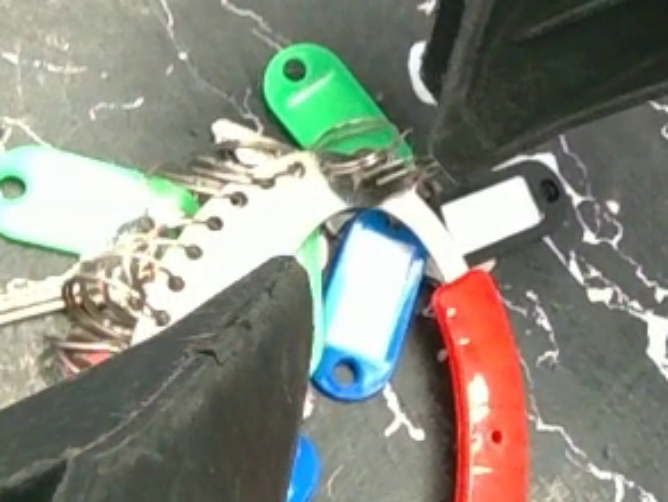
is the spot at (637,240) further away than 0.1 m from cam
yes
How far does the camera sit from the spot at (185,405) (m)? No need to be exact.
Roughly 0.10 m.
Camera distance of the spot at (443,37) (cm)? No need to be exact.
I'd estimate 23 cm.
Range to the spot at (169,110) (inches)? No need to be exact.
10 in.
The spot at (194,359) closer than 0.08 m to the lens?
no
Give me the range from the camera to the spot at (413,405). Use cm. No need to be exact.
It's 25 cm away.
